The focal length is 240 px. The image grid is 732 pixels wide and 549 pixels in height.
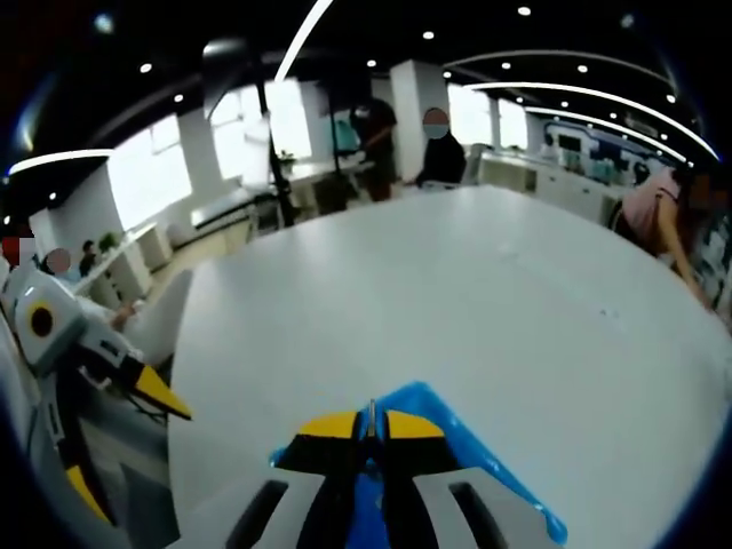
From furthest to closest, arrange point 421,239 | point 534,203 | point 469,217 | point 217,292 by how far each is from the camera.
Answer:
point 534,203, point 469,217, point 421,239, point 217,292

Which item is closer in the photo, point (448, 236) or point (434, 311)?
point (434, 311)

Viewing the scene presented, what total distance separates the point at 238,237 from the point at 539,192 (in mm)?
3756

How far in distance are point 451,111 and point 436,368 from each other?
4.795 meters

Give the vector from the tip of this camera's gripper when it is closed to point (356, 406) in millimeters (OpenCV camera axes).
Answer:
(-16, 44, 83)

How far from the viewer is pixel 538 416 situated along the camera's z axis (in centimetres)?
16.3

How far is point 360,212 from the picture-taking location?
26.85 inches

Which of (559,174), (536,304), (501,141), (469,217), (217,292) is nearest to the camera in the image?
(536,304)

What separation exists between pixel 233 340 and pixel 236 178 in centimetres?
387.1

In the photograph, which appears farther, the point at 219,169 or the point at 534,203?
the point at 219,169

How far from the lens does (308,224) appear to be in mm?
647

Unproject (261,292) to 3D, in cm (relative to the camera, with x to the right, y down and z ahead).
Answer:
(-18.5, -0.1, 38.8)

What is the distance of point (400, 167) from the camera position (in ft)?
12.108

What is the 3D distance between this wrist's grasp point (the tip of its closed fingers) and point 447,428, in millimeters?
57

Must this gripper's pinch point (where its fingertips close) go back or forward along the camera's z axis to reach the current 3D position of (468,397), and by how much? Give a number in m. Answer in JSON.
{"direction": "forward", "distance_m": 0.074}

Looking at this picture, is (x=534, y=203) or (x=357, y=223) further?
(x=534, y=203)

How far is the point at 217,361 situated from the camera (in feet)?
0.868

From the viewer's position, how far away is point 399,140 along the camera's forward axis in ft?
11.195

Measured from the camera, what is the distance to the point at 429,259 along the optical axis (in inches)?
16.31

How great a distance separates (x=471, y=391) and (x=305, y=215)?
8.377ft

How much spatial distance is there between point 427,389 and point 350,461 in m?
0.107

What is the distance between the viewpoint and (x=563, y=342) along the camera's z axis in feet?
0.733

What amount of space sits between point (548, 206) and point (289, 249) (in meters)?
0.871

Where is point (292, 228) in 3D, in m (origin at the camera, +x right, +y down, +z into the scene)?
(-0.216, -0.183, 0.643)

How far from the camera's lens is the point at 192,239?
324.5 cm

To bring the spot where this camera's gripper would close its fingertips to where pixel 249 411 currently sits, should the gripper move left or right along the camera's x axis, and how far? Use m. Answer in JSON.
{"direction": "left", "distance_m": 0.127}

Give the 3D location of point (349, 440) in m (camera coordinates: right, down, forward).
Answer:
(-0.007, 0.052, 0.073)
